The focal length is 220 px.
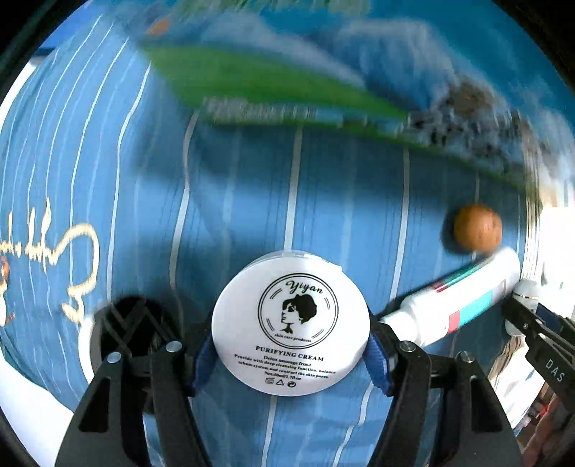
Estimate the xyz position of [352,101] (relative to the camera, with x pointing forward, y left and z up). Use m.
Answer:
(0.076, -0.026, 0.060)

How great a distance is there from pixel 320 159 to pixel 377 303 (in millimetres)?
82

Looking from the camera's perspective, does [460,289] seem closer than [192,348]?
No

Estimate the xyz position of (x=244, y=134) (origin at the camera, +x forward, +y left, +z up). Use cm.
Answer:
(10.5, 2.4, 5.8)

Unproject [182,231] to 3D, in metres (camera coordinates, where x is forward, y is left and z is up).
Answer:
(0.109, 0.058, 0.006)

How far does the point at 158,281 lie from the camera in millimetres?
111

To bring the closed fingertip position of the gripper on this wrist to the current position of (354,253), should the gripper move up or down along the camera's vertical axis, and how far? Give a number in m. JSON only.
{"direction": "up", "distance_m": 0.029}

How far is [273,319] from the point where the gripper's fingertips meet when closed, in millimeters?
48

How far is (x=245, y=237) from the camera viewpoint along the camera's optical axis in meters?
0.108

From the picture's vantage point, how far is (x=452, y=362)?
0.198 ft

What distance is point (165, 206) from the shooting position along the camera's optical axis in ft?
0.354

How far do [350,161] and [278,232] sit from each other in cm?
5.2

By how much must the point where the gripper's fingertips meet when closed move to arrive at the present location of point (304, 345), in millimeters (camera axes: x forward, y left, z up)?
(-48, -6, -7)

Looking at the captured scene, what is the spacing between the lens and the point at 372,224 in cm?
10.6

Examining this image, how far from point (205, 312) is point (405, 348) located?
0.331 ft

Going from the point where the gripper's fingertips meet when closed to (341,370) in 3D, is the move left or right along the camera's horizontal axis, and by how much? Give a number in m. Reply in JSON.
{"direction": "right", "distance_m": 0.023}

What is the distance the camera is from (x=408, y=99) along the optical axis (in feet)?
0.209

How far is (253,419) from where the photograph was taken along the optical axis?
115 millimetres

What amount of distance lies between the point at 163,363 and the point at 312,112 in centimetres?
12.3

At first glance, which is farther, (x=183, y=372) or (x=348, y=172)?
(x=348, y=172)

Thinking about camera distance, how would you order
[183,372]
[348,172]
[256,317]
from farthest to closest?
[348,172] → [256,317] → [183,372]

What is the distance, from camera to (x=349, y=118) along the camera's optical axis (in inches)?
3.52

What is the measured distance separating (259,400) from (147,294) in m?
0.097

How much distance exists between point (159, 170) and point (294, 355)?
122 mm

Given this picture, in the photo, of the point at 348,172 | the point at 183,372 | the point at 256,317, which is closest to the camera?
the point at 183,372

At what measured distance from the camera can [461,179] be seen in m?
0.103

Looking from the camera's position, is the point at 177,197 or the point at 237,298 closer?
the point at 237,298
